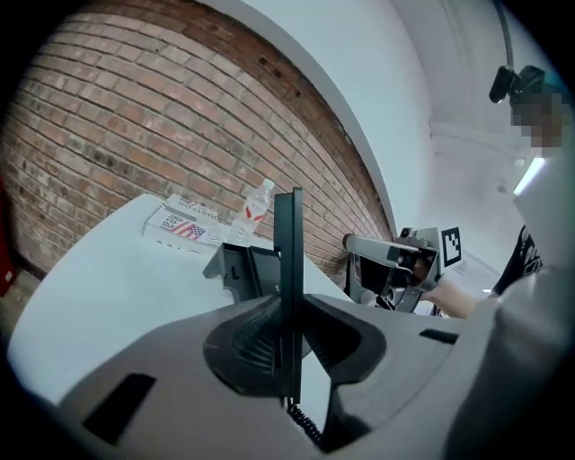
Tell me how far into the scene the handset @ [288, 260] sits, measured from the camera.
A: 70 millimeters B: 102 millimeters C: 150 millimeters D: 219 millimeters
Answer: B
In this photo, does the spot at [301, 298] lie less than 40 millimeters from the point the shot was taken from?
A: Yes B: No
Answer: B
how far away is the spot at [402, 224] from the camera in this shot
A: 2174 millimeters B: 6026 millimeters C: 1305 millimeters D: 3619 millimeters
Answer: C
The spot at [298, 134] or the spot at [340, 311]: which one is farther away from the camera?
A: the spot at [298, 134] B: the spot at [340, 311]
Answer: A
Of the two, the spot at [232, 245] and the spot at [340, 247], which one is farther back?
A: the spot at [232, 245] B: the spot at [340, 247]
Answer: B
